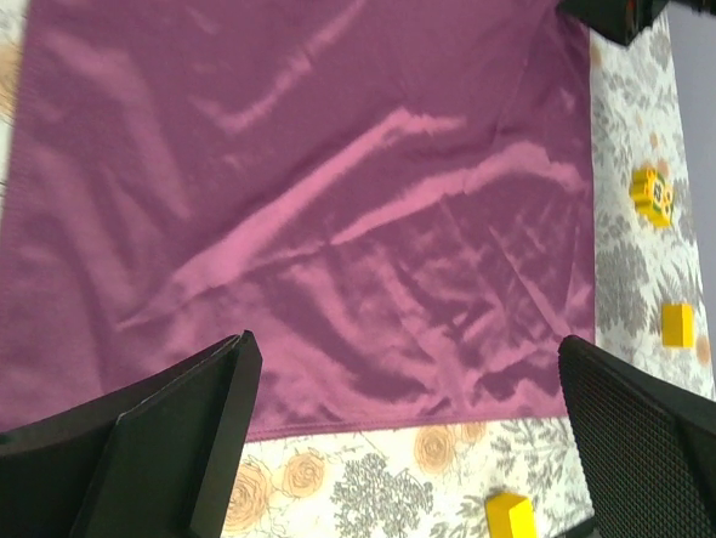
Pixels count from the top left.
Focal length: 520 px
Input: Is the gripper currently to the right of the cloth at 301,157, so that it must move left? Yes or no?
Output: yes
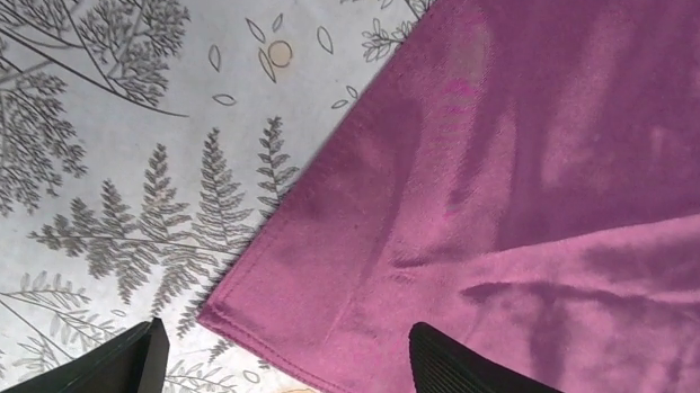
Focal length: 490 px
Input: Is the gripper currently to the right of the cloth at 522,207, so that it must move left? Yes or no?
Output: no
